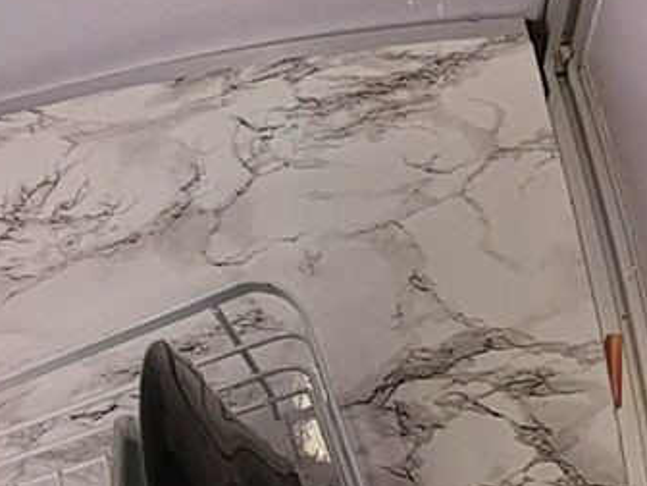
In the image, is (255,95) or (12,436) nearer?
(12,436)

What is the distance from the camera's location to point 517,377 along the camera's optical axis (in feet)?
1.043

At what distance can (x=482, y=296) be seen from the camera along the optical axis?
339mm

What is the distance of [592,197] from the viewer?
15.07 inches

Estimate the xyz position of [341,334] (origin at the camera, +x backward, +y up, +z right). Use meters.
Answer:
(-0.342, -0.047, 0.009)

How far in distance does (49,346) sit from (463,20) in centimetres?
33.6

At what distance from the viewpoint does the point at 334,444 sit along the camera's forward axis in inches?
12.54

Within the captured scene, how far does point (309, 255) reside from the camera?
365 millimetres

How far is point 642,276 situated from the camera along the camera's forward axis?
0.368 meters

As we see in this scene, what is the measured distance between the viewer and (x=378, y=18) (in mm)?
432

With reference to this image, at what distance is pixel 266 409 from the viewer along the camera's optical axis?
0.332 metres

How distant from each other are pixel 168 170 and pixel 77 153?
73mm

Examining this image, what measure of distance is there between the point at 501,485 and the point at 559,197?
16.2 cm

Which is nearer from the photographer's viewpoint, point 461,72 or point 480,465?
point 480,465

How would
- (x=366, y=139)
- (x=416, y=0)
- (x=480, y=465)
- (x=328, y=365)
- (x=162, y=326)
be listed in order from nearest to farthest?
1. (x=480, y=465)
2. (x=328, y=365)
3. (x=162, y=326)
4. (x=366, y=139)
5. (x=416, y=0)

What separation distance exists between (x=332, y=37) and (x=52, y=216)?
0.217 metres

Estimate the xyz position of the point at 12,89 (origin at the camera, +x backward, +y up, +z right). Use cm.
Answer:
(-46.4, 11.8, -23.9)

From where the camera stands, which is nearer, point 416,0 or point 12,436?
point 12,436

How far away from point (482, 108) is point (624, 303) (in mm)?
146

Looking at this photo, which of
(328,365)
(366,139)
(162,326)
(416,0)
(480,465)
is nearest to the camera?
(480,465)

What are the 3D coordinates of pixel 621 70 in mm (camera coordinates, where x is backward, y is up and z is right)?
(-370, 108, 180)

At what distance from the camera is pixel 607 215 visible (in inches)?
15.02

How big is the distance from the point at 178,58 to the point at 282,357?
0.229 metres
